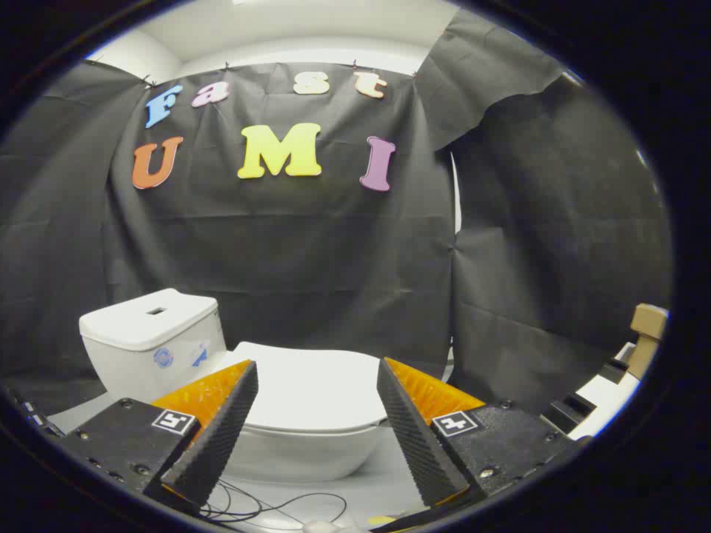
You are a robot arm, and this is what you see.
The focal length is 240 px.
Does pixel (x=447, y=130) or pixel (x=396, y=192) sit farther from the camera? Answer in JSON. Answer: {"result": "pixel (x=396, y=192)"}
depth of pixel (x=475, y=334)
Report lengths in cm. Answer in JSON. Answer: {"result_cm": 84.7}
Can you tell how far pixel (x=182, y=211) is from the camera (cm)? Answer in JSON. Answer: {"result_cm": 89.5}
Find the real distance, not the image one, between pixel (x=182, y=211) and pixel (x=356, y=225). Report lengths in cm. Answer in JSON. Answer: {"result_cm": 85.2}
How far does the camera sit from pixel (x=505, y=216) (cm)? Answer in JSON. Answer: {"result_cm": 69.8}
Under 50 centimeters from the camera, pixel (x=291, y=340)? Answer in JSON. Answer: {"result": false}
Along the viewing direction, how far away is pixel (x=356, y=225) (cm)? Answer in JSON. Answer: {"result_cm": 108.4}
